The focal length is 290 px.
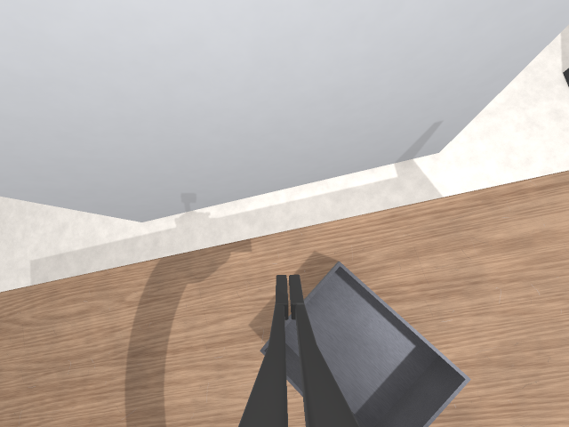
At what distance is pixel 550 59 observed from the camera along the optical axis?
1.310 meters

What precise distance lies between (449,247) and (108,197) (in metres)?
1.118

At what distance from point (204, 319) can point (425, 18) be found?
652 mm

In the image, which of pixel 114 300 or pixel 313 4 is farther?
pixel 114 300

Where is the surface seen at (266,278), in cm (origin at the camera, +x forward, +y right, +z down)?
(47.9, -3.1, 10.9)

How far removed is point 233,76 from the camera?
558 mm

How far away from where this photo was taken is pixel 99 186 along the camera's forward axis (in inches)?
37.46

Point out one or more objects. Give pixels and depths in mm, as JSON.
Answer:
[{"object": "bin", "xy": [373, 355], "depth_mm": 431}]

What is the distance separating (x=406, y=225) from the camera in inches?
17.88

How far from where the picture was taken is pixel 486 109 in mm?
1324

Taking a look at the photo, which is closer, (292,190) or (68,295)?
(68,295)

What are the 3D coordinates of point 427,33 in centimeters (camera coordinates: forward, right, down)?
(54.3, 27.1, -34.2)

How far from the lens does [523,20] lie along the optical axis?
558 millimetres

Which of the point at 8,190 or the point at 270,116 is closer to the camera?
the point at 270,116

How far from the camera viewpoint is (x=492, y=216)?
43.5cm

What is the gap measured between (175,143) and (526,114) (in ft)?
4.936

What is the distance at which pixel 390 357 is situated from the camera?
16.81 inches

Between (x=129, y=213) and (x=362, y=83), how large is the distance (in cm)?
116.3
